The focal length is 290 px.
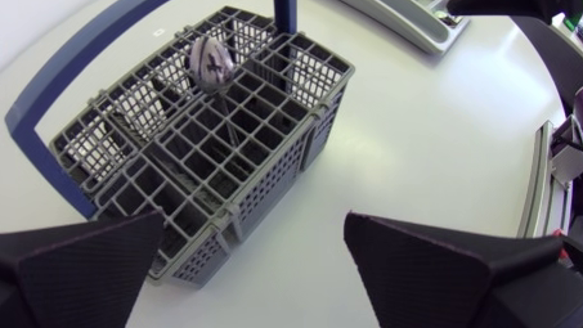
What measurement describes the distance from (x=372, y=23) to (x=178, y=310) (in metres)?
0.508

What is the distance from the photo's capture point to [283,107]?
0.664 feet

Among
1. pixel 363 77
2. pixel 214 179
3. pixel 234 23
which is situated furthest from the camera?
pixel 363 77

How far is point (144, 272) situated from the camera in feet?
0.278

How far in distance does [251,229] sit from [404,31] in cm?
39.7

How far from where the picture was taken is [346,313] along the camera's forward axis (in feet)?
0.817

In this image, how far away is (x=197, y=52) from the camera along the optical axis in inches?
6.99

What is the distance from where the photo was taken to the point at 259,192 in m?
0.202

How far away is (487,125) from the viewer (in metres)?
0.373

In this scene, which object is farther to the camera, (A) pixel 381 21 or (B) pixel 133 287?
(A) pixel 381 21

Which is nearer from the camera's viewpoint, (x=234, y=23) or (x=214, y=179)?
(x=214, y=179)

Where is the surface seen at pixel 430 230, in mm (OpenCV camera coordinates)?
(36, 18, 69)

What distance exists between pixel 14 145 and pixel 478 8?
0.563 m

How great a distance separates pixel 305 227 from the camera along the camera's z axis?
0.286 m

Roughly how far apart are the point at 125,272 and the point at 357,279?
0.781 feet

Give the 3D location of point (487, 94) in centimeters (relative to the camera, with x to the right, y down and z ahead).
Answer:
(33.8, -11.0, 40.7)

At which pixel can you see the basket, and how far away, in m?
(238, 142), 0.194 m

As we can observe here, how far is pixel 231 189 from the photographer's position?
0.175 metres
